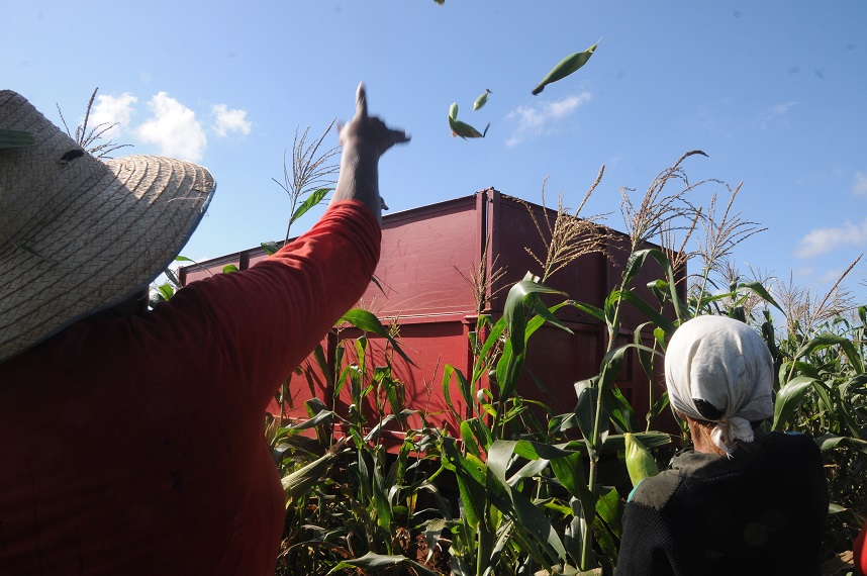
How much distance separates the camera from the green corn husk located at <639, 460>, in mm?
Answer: approximately 2038mm
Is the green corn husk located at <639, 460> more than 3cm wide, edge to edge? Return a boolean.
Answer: true
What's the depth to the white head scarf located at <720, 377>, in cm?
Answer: approximately 159.7cm
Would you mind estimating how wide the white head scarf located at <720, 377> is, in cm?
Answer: approximately 21.5cm
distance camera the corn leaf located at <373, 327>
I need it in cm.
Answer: approximately 281.3cm
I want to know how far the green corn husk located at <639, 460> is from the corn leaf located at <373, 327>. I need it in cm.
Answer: approximately 109.2cm
